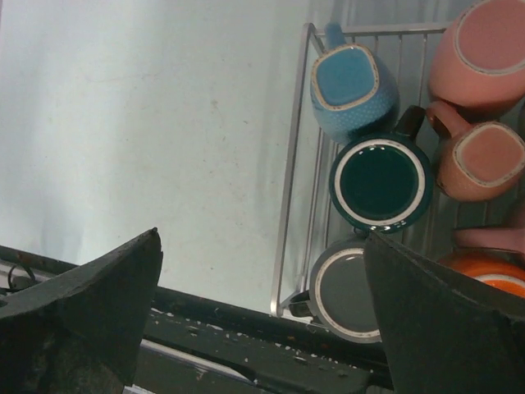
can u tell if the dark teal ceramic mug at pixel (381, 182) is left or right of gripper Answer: Right, no doubt.
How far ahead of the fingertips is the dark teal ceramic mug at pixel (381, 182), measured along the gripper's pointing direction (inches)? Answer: Looks like 4.1 in.
